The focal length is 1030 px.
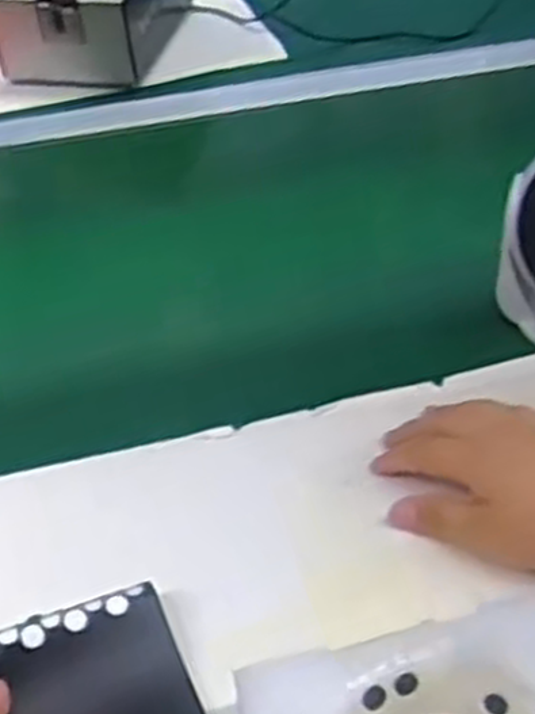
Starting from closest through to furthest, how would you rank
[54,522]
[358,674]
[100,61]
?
[358,674], [54,522], [100,61]

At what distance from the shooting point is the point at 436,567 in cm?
48.6

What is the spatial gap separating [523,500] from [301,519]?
0.378 ft

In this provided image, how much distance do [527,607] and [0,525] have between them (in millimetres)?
263

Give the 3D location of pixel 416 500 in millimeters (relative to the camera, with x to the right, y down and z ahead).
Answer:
(74, 72, 512)

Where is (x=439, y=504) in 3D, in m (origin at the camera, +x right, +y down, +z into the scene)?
(0.084, 0.072, 0.502)

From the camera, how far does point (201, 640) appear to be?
0.466m

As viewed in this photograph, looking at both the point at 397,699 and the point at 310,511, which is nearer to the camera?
the point at 397,699

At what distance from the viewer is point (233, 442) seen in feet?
1.822

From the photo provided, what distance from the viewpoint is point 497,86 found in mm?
1489

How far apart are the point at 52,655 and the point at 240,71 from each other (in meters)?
0.601

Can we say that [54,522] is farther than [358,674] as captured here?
Yes

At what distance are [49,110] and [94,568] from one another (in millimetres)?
507

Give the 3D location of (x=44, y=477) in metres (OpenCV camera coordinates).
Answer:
(-0.120, 0.065, 0.559)

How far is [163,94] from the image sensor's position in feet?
2.938

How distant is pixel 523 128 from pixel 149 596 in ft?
3.824

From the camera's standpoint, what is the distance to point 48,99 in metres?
0.886

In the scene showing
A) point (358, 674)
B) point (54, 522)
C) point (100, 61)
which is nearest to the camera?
point (358, 674)

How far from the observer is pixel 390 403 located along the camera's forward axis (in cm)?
58.1

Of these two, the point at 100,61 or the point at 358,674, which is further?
the point at 100,61

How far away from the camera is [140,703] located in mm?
442

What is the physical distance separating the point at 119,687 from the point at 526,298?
0.338m

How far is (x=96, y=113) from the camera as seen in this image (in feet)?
2.915
